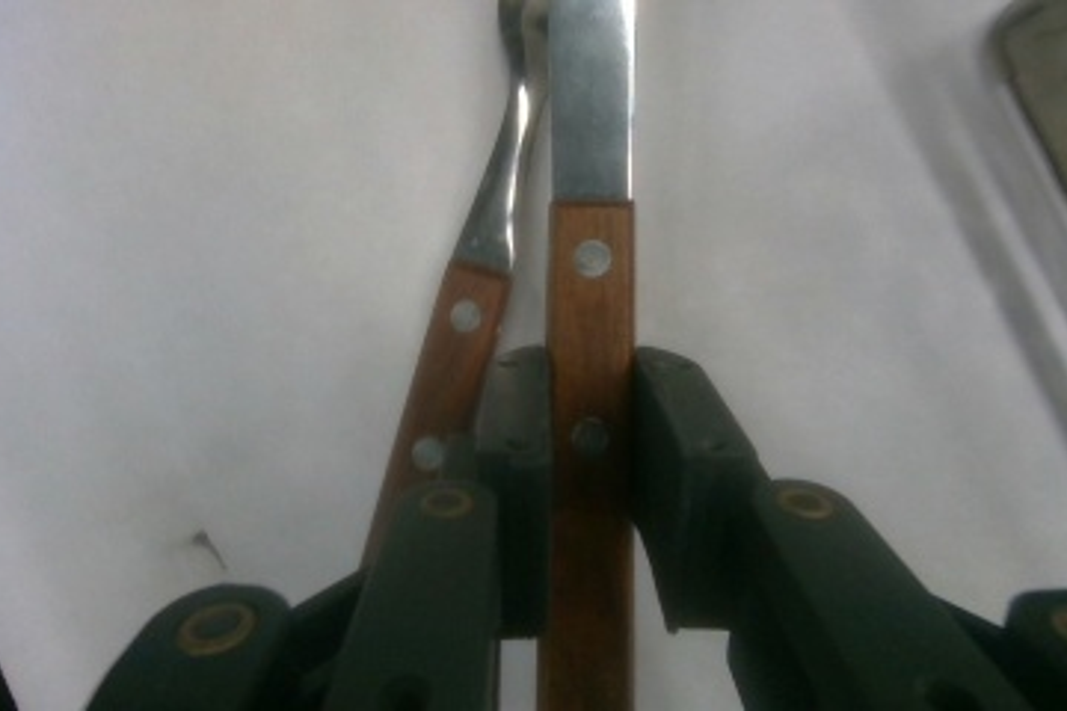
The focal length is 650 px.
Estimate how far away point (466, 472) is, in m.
0.081
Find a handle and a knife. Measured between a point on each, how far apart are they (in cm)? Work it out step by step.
Handle: pixel (460, 336), depth ≈ 12.5 cm
Knife: pixel (588, 638), depth ≈ 8.6 cm
Gap across the image ≈ 4.7 cm
Depth gap = 12.5 - 8.6 = 3.9 cm
Straight-line distance = √(gap across the image² + depth gap²) = √(4.7² + 3.9²) = 6.1 cm
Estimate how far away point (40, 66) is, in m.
0.133
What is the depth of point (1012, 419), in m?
0.137
